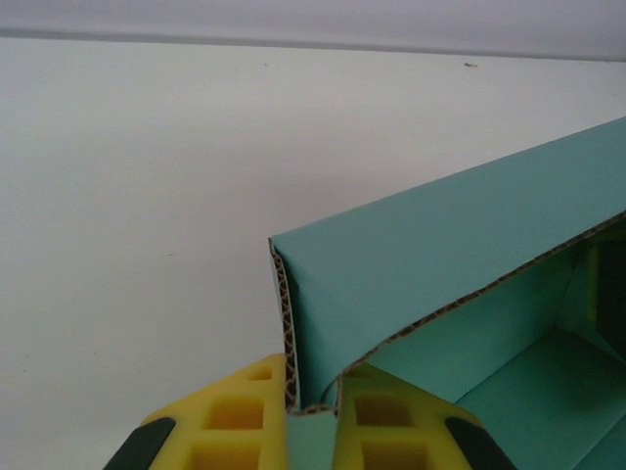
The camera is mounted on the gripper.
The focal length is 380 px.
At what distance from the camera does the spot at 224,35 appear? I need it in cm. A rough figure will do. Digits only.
43
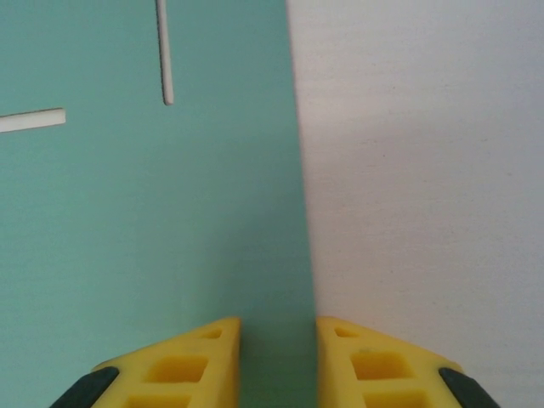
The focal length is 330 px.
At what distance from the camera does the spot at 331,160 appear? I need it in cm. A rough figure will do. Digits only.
8
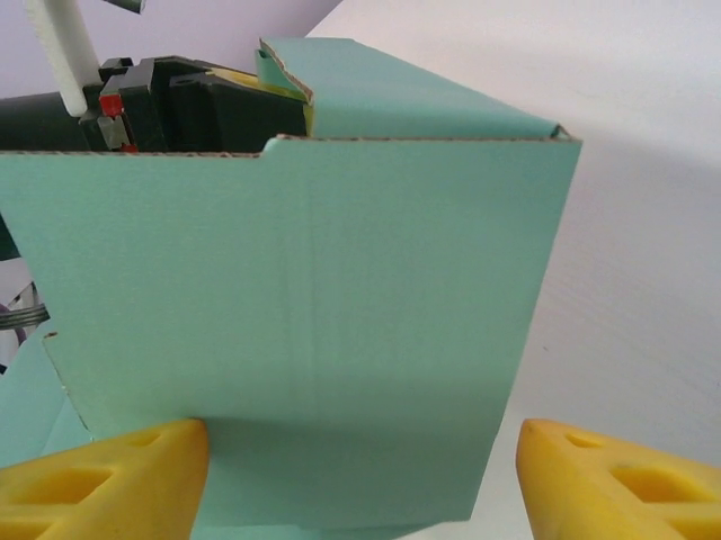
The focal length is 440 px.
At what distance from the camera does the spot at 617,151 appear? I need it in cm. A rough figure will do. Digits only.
28
